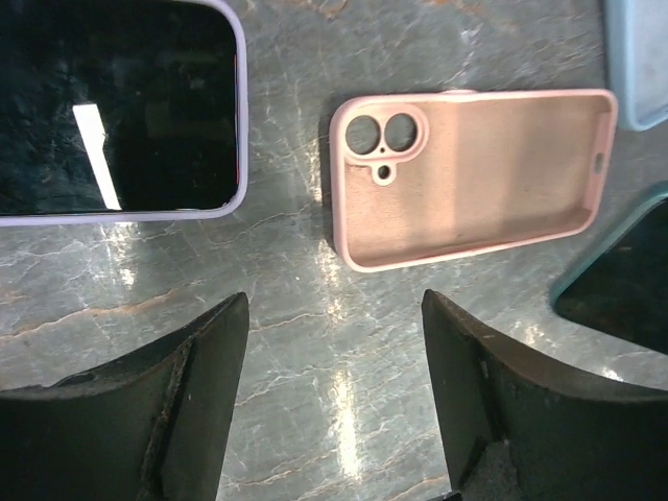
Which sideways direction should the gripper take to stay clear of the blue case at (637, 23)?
left
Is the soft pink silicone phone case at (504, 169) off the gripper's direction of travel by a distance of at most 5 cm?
no
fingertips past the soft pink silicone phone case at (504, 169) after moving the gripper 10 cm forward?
yes
